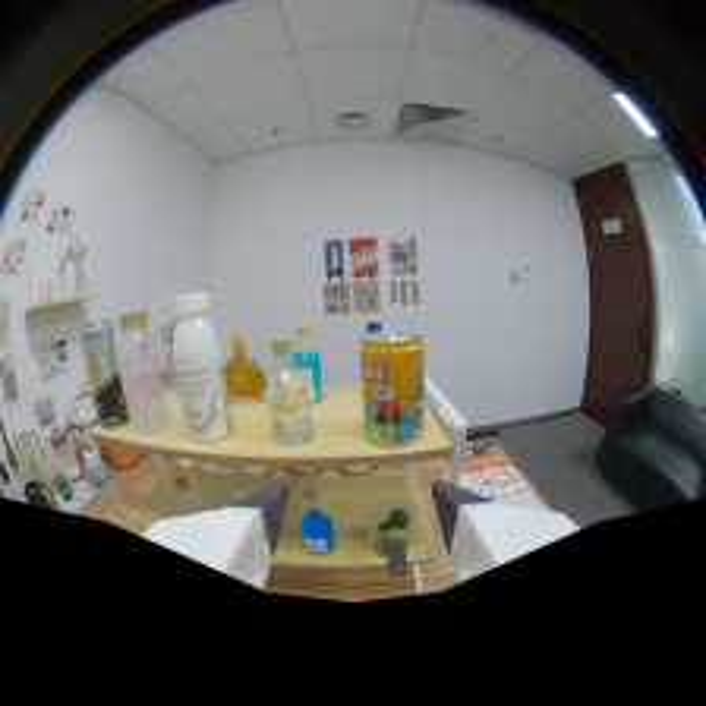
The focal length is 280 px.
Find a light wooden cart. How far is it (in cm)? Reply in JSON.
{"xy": [338, 445], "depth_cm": 24.0}
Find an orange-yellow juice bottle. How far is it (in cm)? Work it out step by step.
Position in the image: (392, 386)
Endpoints: (364, 389), (423, 389)
Size in pixels = 423 - 364 = 59 px
Real size ≈ 5.0 cm
Depth = focal length × real size / size in pixels = 280 × 5.0 / 59 = 23.7 cm
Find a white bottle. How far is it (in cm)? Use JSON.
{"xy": [196, 370], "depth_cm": 22.8}
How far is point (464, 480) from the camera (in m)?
0.614
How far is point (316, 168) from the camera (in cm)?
178.9
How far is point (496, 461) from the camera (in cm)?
66.6
